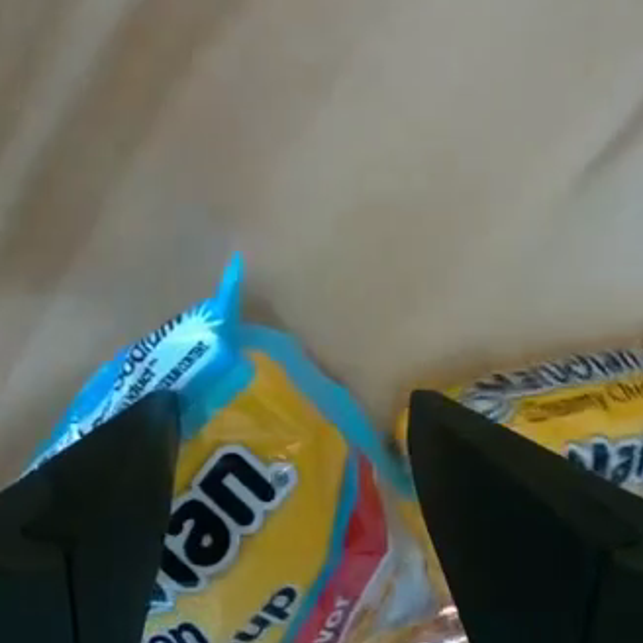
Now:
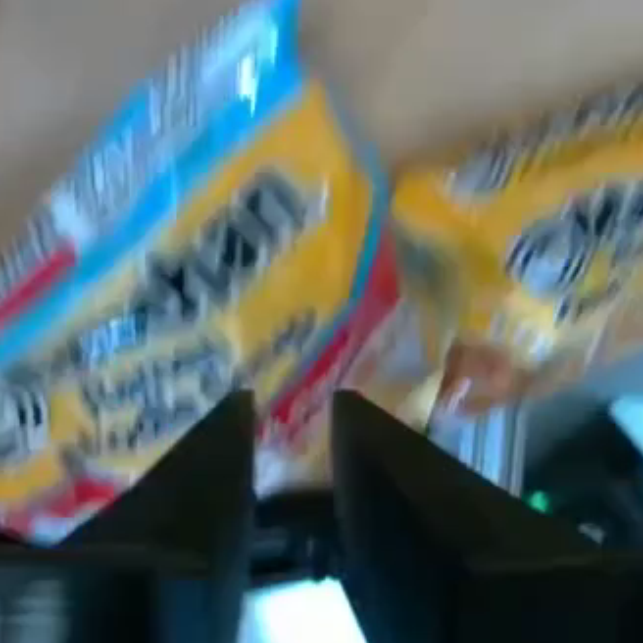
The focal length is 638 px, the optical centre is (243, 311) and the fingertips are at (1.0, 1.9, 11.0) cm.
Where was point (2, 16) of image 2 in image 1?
[57, 293]
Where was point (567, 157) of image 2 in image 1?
[559, 409]
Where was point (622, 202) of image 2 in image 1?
[610, 457]
